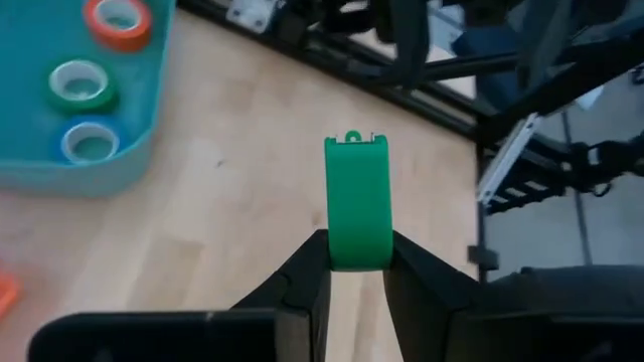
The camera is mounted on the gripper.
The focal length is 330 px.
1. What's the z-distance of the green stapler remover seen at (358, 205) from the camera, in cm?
8.9 centimetres
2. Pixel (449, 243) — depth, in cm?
46.9 centimetres
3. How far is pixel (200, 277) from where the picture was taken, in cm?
32.8 centimetres
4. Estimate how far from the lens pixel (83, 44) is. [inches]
14.1 inches
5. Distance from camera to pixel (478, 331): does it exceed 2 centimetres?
yep
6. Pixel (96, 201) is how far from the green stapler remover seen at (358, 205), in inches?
12.8 inches
